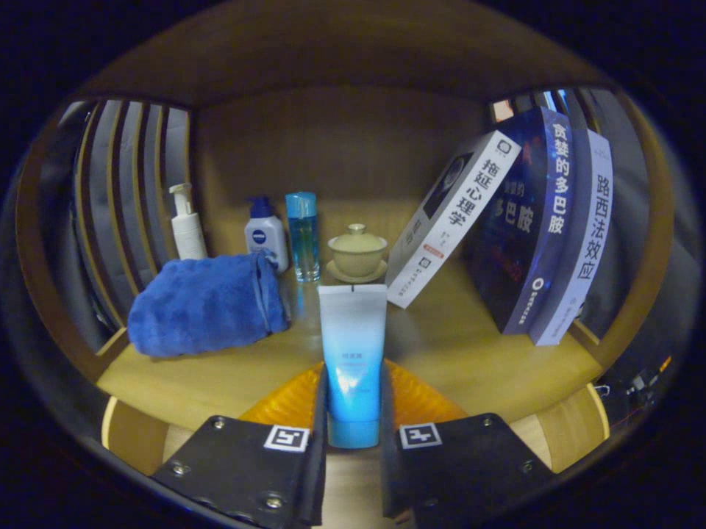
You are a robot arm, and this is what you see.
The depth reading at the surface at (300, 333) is 23.5 centimeters.
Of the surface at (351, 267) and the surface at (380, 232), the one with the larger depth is the surface at (380, 232).
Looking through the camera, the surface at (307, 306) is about 28.3 centimeters away.
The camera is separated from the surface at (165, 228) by 27.6 centimeters.
